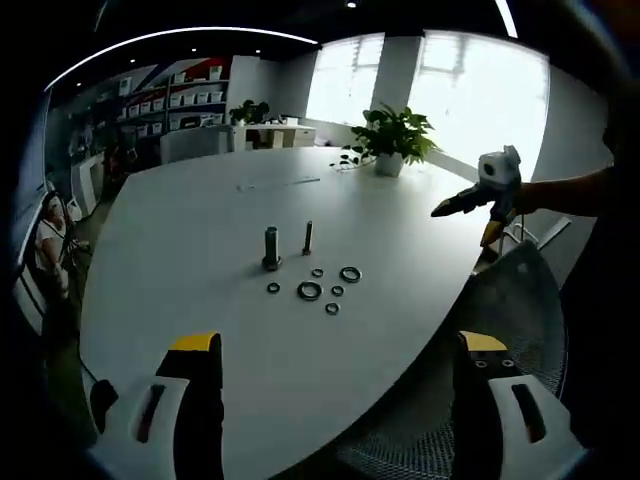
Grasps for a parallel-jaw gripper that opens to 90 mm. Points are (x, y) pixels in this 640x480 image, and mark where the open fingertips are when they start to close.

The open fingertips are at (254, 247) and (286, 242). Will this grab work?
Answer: Yes

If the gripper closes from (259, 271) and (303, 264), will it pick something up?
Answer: No

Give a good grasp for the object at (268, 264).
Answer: [[263, 237], [281, 256]]

